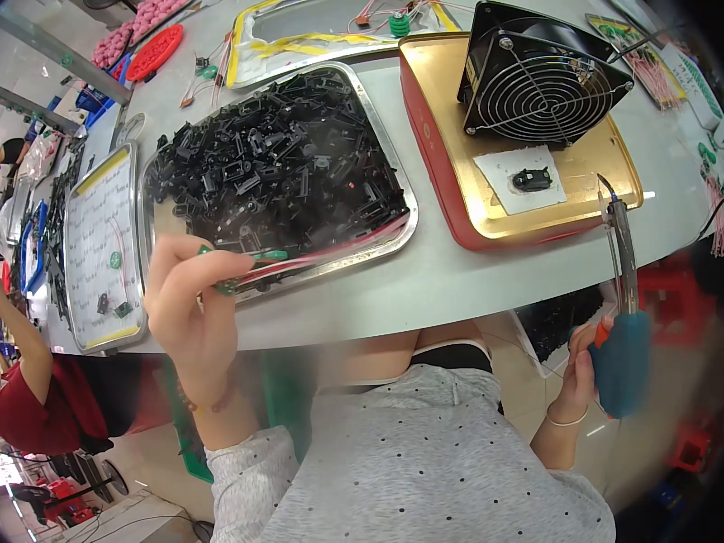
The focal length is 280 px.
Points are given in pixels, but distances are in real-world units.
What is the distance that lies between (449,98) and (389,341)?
0.369 meters

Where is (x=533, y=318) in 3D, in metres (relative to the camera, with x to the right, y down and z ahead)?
(0.683, 0.184, 0.944)

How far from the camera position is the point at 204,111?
0.329 meters

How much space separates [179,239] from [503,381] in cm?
117.0

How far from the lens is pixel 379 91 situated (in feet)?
0.942

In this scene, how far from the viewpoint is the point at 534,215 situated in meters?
0.200

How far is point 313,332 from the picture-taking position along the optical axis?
0.935 feet

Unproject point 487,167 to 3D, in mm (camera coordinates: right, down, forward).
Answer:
(107, -86, 206)

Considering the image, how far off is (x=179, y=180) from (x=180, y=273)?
0.227 meters

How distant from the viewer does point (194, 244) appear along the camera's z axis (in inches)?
5.04

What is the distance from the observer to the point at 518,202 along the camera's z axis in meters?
0.201

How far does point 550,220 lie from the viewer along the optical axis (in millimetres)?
199

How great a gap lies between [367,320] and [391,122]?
0.724ft

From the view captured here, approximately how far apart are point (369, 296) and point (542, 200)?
18.8 centimetres

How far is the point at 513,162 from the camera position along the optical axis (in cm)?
20.3

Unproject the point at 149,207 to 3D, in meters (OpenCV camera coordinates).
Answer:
(-0.314, -0.096, 0.318)

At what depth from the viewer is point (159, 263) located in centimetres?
12.5

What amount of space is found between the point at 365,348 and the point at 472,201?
1.043 feet
